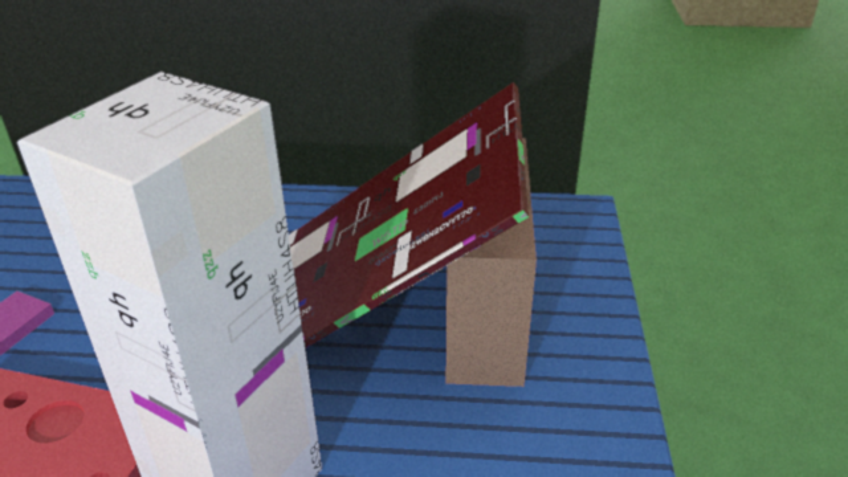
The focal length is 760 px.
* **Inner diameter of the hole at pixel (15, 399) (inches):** 0.4
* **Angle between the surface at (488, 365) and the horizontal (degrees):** 90
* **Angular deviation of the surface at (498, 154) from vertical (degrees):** 52
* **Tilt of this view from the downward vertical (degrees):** 54
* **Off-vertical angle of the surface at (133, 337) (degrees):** 0
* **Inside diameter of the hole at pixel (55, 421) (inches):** 1.0
